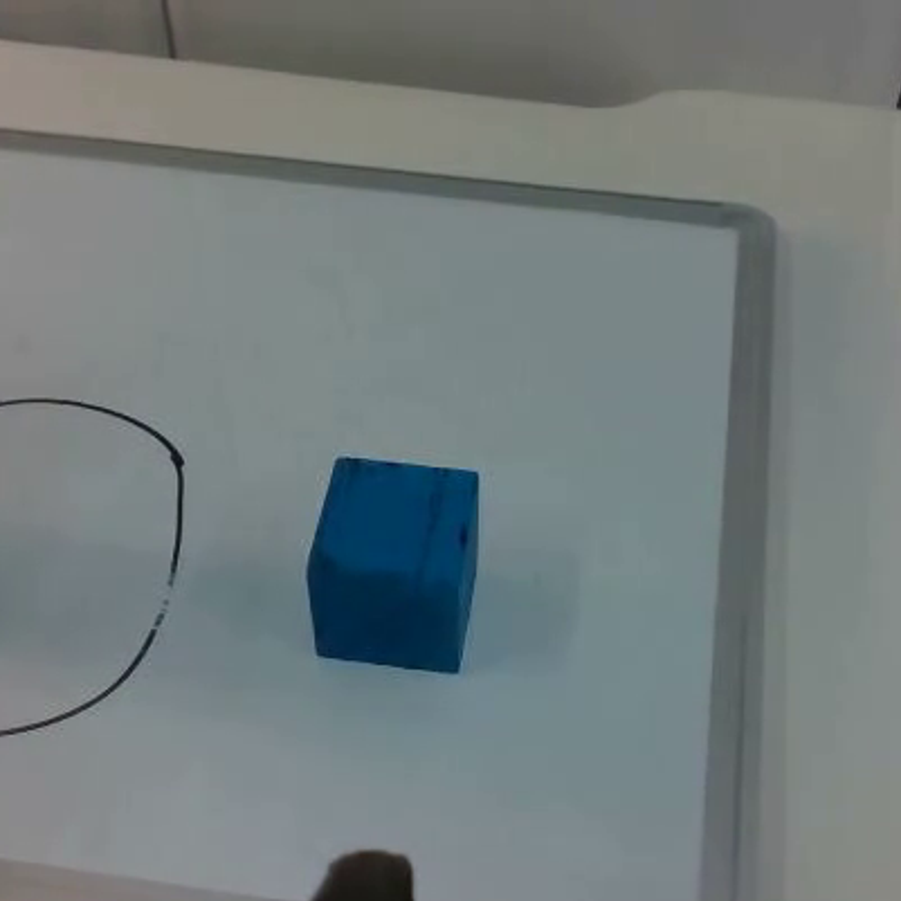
The true width of the blue cube is 0.053 meters.
